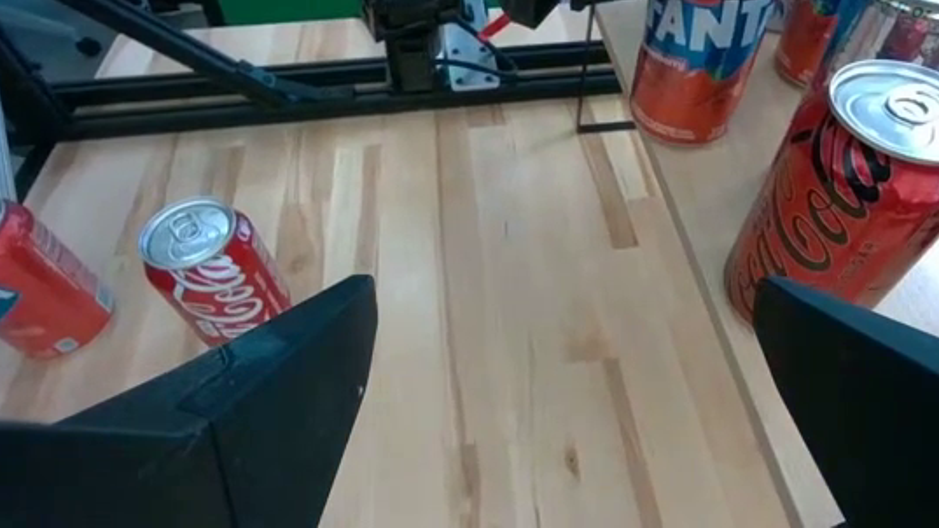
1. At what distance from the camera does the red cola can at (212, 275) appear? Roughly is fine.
approx. 33 cm
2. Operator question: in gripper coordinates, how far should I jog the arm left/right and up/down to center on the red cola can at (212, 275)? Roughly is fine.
19 cm left, 10 cm down
